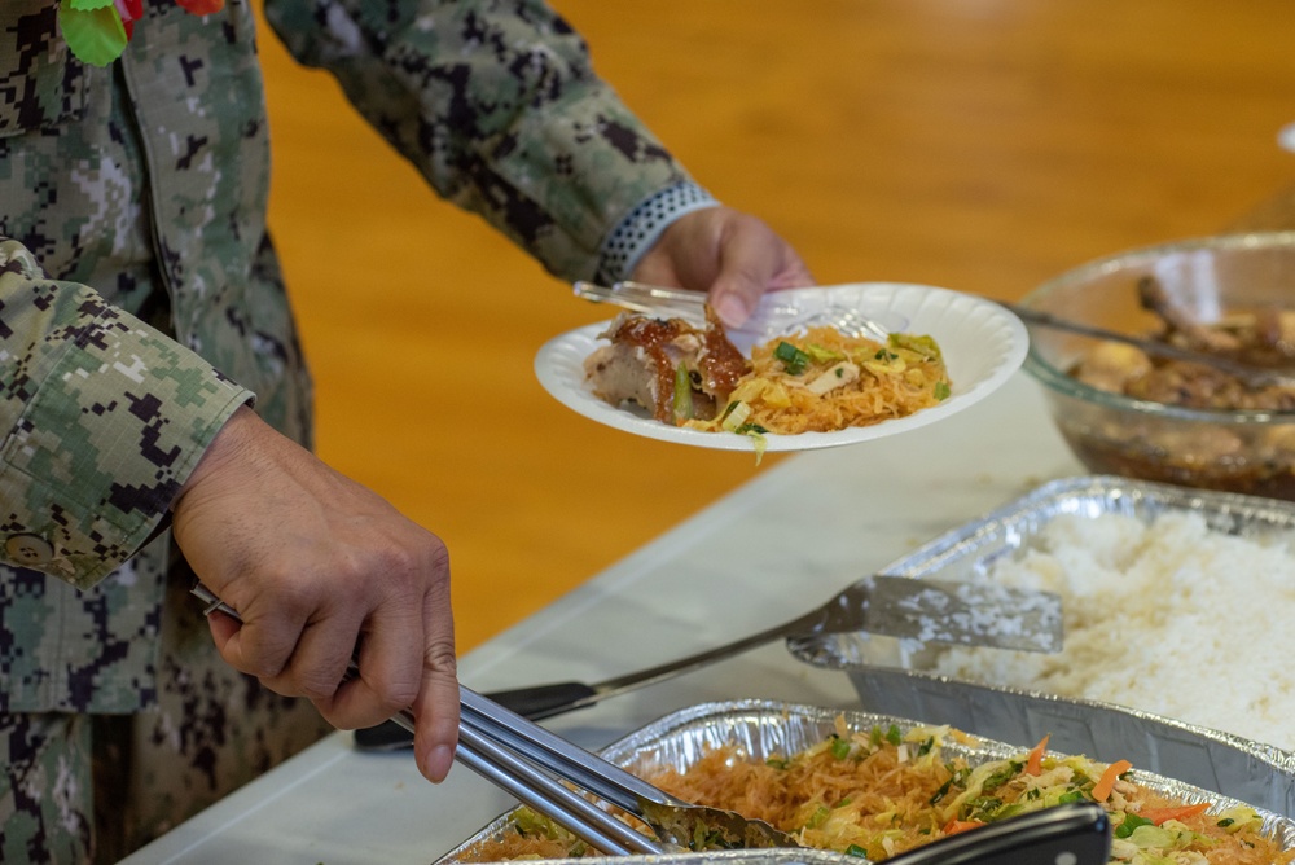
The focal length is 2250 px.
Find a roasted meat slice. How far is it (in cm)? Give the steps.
Position in the image: (664, 365)
Edges: (585, 360), (747, 370)
Span in the image = sqrt((747 - 585)^2 + (370 - 360)^2) = 162 px
Physical span ≈ 7.4 cm
Depth = focal length * physical span / span in the image = 2250 * 7.4 / 162 = 102.8 cm
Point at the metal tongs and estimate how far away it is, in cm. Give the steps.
Position in the image: (561, 759)
Edges: (193, 593), (794, 842)
Span in the image = sqrt((794 - 193)^2 + (842 - 593)^2) = 651 px
Physical span ≈ 25.0 cm
Depth = focal length * physical span / span in the image = 2250 * 25.0 / 651 = 86.4 cm
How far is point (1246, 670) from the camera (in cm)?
100.2
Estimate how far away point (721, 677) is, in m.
1.106
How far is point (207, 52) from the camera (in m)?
1.047
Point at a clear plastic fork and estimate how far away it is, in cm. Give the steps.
Position in the image: (760, 320)
Edges: (574, 289), (890, 330)
Span in the image = sqrt((890 - 574)^2 + (330 - 289)^2) = 319 px
Physical span ≈ 15.7 cm
Depth = focal length * physical span / span in the image = 2250 * 15.7 / 319 = 110.7 cm
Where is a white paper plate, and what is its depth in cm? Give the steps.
Position in the image: (892, 306)
Edges: (554, 395), (1024, 337)
Span in the image = sqrt((1024 - 554)^2 + (395 - 337)^2) = 474 px
Physical span ≈ 22.2 cm
Depth = focal length * physical span / span in the image = 2250 * 22.2 / 474 = 105.4 cm
